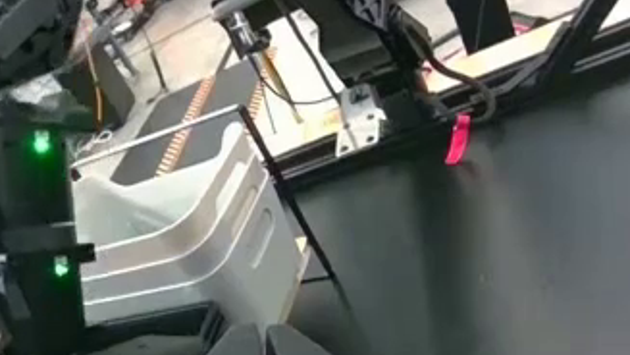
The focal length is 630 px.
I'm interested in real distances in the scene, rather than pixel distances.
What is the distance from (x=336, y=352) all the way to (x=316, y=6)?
0.991 ft

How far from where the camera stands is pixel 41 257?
0.867 feet

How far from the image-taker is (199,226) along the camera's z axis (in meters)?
0.40

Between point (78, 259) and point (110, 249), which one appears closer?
point (78, 259)

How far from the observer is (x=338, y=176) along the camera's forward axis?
0.70 meters

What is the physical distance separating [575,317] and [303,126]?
47.6 centimetres

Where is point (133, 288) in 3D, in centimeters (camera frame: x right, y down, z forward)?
(-12.4, 7.6, 41.1)

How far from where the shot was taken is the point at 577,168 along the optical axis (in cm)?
54.6

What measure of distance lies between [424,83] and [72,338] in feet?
1.62

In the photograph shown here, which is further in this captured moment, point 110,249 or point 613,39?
point 613,39

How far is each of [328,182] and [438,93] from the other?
14.7cm

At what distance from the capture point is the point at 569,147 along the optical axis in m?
0.57

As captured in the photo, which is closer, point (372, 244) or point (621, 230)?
point (621, 230)

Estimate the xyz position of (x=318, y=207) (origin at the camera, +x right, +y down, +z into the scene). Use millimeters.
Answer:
(2, 32, 668)

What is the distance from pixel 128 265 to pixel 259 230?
0.354 ft

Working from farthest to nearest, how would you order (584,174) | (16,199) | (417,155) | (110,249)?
(417,155) → (584,174) → (110,249) → (16,199)

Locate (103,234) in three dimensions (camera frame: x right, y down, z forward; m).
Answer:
(-0.195, 0.051, 0.551)

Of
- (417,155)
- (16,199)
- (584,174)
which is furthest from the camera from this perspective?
(417,155)

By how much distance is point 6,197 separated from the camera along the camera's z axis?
0.842 ft

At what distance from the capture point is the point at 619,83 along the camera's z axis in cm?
61.5

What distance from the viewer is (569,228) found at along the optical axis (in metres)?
0.49

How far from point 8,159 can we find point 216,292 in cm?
18.9

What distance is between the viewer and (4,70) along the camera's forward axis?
10.21 inches
